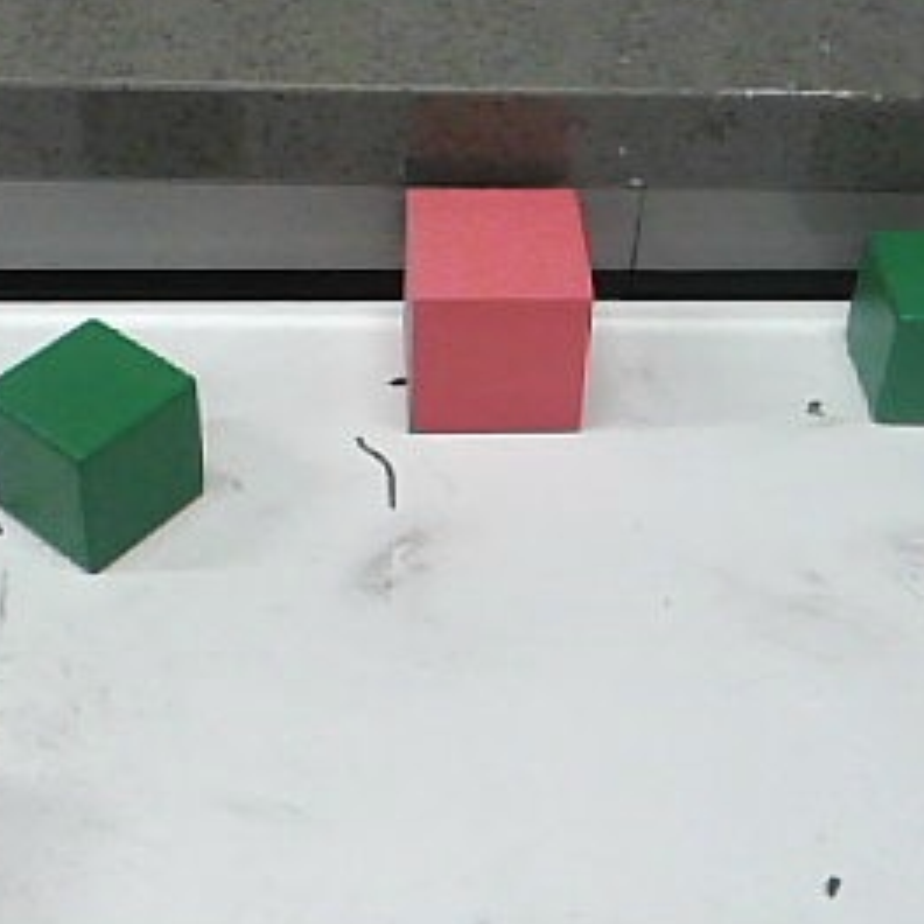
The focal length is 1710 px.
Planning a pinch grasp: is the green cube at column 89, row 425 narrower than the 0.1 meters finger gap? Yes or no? yes
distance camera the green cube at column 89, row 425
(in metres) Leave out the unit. 0.509
